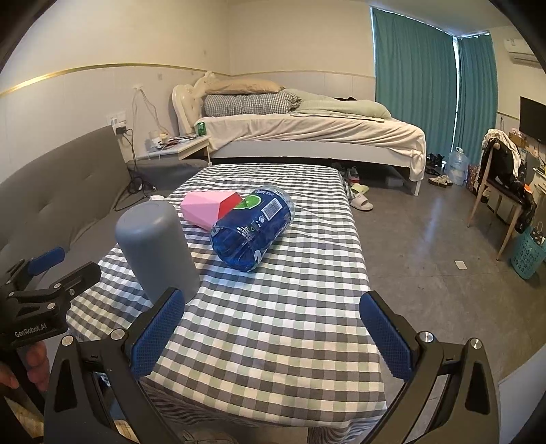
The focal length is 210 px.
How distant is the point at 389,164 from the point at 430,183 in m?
0.89

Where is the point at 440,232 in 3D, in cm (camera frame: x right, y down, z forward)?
(112.6, 2.2, 108.8)

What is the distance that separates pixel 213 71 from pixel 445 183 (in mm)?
3002

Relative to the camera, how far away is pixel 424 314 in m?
0.65

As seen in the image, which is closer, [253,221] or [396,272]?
[253,221]

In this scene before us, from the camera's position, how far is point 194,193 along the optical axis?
0.32 m

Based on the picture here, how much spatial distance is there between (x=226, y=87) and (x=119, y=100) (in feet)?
3.33

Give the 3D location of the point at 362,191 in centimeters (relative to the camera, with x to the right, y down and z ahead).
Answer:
(70.1, -29.9, 153.4)

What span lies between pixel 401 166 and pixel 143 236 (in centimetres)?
178.0

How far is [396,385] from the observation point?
0.42 metres

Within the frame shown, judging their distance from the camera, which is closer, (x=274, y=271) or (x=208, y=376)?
(x=208, y=376)

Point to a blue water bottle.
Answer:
(252, 229)

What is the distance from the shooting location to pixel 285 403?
0.12 m

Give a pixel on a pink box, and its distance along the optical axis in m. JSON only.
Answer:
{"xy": [204, 207], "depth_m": 0.283}

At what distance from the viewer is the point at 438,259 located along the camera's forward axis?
35.08 inches

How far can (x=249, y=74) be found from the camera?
2.39 metres

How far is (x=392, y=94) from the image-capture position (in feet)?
7.22

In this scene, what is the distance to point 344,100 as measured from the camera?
2.27 m

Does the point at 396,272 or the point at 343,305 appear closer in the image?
the point at 343,305
